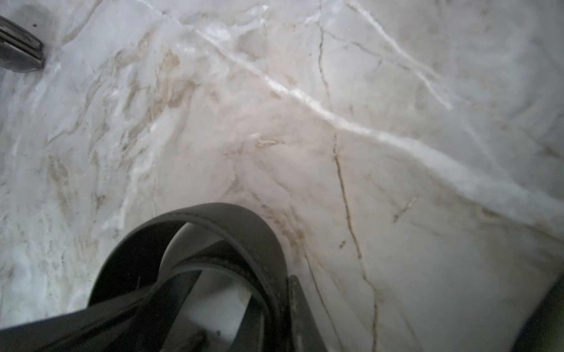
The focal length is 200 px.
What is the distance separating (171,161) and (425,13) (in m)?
0.169

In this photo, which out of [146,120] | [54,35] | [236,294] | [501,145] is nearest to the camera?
[501,145]

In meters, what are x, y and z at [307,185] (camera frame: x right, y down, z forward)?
(0.016, 0.005, 0.105)

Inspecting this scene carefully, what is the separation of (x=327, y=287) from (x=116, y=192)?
170 mm

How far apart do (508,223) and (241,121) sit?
133 mm

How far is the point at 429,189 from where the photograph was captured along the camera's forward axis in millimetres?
87

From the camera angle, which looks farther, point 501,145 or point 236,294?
point 236,294

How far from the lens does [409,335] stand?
0.270 feet

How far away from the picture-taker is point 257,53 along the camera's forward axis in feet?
0.419

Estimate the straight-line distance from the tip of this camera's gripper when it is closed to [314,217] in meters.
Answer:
0.036

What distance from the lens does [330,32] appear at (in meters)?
0.112

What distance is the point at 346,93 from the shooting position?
0.344 feet

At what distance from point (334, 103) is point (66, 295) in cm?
24.8

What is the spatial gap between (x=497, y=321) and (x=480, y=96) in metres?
0.084

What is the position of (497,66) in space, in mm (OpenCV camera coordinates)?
(94, -43, 84)

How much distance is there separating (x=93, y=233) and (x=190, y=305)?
110mm

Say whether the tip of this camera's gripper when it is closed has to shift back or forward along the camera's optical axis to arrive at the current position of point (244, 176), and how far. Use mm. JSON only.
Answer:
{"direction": "forward", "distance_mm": 24}

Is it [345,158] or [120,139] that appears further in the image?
[120,139]

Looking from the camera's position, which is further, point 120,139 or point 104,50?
point 104,50

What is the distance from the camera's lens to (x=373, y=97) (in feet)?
0.328

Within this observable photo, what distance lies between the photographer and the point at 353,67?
0.105 metres

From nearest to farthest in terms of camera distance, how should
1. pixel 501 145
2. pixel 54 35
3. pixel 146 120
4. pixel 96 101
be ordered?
pixel 501 145 < pixel 146 120 < pixel 96 101 < pixel 54 35

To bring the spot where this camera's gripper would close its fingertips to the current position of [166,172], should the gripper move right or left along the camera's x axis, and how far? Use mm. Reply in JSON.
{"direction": "left", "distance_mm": 81}

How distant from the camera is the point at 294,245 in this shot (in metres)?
0.104

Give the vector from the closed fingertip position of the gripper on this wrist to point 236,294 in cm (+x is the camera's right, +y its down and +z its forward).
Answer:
(-2.4, 1.2, 1.6)

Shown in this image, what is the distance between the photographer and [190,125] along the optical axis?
0.457 feet

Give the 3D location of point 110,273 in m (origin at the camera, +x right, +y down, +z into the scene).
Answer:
(-0.091, 0.050, 0.106)
